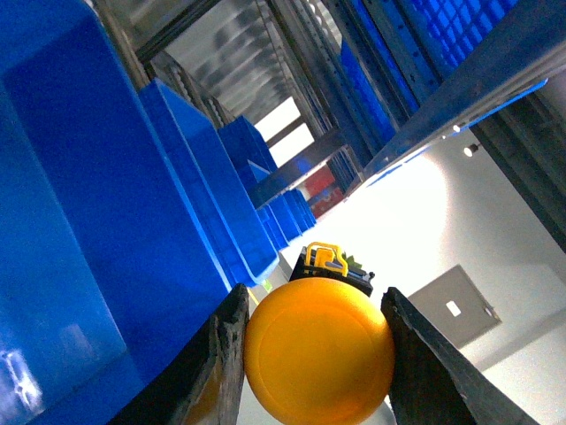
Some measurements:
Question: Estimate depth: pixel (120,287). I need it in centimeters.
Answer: 45.5 centimeters

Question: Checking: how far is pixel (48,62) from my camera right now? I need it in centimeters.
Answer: 46.6 centimeters

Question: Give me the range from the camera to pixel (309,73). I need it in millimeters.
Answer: 1006 millimeters

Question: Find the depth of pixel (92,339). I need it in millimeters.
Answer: 406 millimeters

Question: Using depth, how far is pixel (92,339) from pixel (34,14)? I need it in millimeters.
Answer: 398 millimeters

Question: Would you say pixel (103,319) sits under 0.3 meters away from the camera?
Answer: No

